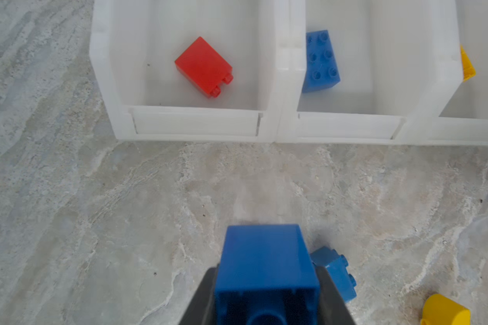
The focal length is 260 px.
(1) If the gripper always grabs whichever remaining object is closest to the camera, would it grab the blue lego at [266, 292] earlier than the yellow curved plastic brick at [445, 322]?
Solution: yes
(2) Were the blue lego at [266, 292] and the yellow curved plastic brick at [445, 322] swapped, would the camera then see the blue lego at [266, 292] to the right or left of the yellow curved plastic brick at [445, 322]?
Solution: right
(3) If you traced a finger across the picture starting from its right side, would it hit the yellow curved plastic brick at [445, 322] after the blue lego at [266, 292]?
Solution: no
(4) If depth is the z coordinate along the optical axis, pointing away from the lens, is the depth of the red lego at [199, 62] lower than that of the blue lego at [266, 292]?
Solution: no
